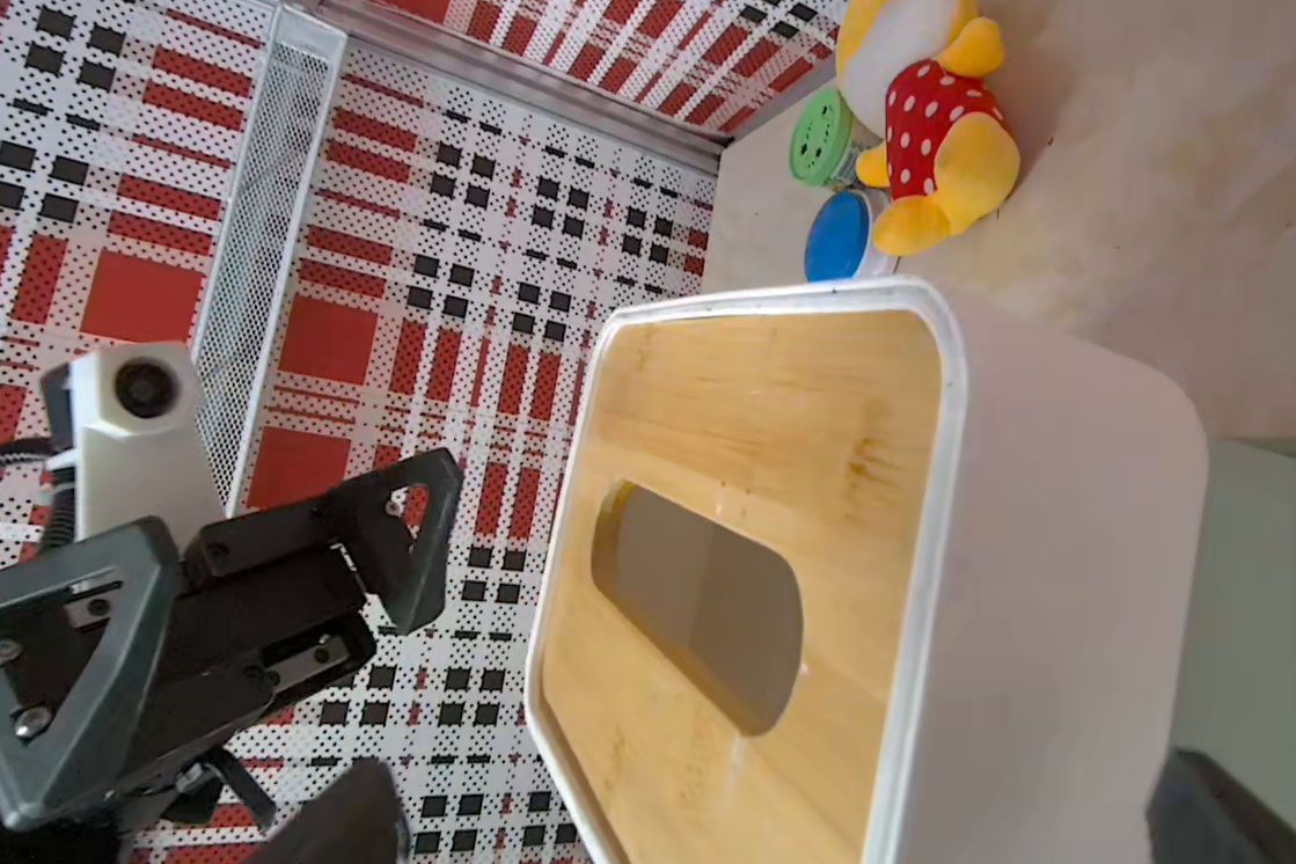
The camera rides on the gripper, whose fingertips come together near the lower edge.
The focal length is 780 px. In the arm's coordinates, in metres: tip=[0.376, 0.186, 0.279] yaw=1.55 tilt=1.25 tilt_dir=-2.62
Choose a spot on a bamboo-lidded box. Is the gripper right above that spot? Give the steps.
Bamboo-lidded box: pixel (855, 658)
Where the gripper would land: (893, 819)
Error right in the image ≈ -0.005 m
Error up in the image ≈ 0.020 m
Image right, in the arm's axes = (cos(yaw), sin(yaw)) = (cos(1.55), sin(1.55)) = (0.021, 1.000)
Image up, in the arm's axes = (-sin(yaw), cos(yaw)) = (-1.000, 0.021)
Move = error right * image right + error up * image up = -0.005 * (0.021, 1.000) + 0.020 * (-1.000, 0.021) = (-0.020, -0.005) m
Goal = tip + move = (0.376, 0.186) + (-0.020, -0.005) = (0.356, 0.181) m
Length of the move = sqrt((-0.020)^2 + (-0.005)^2) = 0.021 m
Lined up (within 0.02 m)? 0.021 >= 0.02, so no
